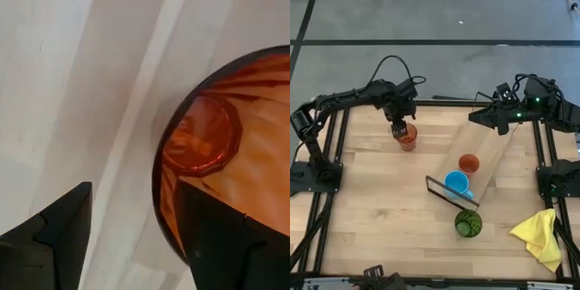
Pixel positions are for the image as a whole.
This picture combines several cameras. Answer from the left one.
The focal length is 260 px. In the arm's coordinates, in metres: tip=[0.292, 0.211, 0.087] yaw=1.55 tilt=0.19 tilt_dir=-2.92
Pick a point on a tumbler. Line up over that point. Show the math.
Tumbler: at (254, 153)
Going straight down, the gripper lands at: (130, 150)
Error right in the image ≈ 0.093 m
Error up in the image ≈ 0.000 m
Image right, in the arm's axes = (cos(yaw), sin(yaw)) = (cos(1.55), sin(1.55)) = (0.021, 1.000)
Image up, in the arm's axes = (-sin(yaw), cos(yaw)) = (-1.000, 0.021)
Move = error right * image right + error up * image up = 0.093 * (0.021, 1.000) + 0.000 * (-1.000, 0.021) = (0.002, 0.093) m
Goal = tip + move = (0.292, 0.211) + (0.002, 0.093) = (0.294, 0.304) m
Distance to move = sqrt(0.002^2 + 0.093^2) = 0.093 m
Lined up before moving (within 0.02 m)? 0.093 >= 0.02, so no
